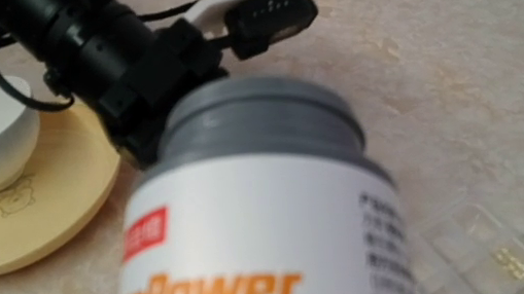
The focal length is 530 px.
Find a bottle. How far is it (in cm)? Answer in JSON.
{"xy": [267, 280], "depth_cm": 6.7}
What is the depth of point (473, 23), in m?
0.533
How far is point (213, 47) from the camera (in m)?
0.265
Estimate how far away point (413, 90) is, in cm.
45.2
